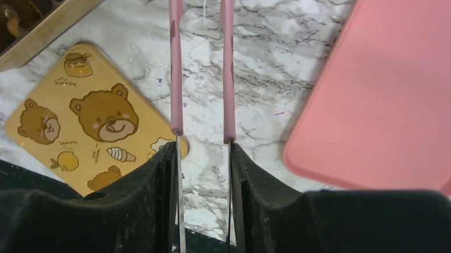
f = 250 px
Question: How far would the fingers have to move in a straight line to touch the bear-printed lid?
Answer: 0.226 meters

